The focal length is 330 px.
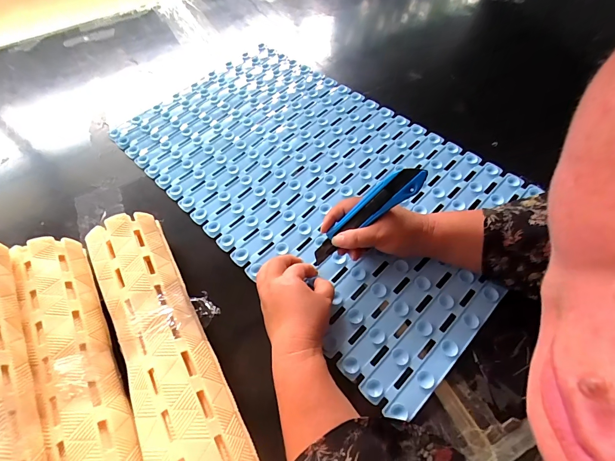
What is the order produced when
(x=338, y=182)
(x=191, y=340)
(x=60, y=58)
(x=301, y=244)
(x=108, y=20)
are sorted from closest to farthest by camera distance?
(x=191, y=340) → (x=301, y=244) → (x=338, y=182) → (x=60, y=58) → (x=108, y=20)

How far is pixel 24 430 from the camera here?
0.30 metres

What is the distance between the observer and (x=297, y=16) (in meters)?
2.06

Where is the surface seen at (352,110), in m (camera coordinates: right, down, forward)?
(0.101, -0.271, 0.746)

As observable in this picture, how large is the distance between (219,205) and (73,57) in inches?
27.98

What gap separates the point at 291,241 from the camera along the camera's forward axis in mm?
519

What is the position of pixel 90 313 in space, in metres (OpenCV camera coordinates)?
(-0.274, 0.104, 0.416)

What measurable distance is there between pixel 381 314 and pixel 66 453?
367mm

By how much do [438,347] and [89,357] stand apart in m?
0.41

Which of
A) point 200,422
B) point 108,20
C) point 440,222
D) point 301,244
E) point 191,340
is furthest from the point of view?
point 108,20

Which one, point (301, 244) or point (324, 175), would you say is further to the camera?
point (324, 175)

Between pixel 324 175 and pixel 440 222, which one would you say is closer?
pixel 440 222

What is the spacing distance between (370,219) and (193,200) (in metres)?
0.33

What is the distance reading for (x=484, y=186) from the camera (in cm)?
54.3

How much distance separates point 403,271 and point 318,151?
299 millimetres

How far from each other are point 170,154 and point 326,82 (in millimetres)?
471

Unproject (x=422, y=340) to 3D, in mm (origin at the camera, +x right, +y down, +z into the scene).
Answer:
(146, 139, 417)

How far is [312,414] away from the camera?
31.7 centimetres

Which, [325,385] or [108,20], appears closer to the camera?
[325,385]

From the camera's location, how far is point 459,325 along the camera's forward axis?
1.391ft

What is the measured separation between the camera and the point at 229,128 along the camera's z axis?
71.3 centimetres

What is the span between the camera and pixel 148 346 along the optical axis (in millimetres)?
359

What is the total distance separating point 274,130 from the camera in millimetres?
705
